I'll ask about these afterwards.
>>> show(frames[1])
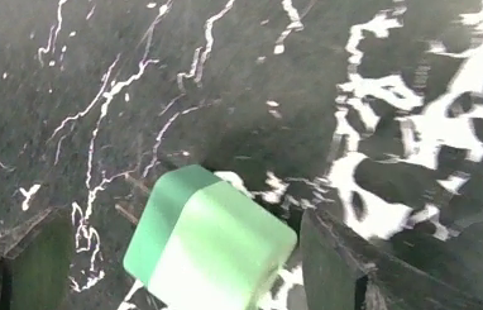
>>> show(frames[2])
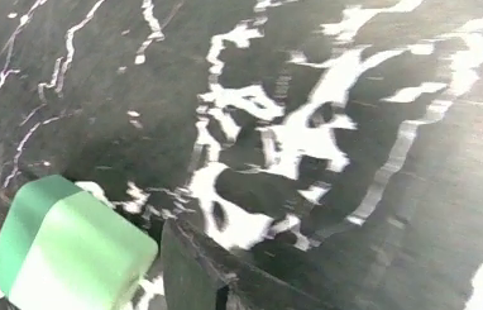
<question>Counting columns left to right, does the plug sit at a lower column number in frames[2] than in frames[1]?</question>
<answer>yes</answer>
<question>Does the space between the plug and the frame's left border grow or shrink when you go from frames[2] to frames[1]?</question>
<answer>grow</answer>
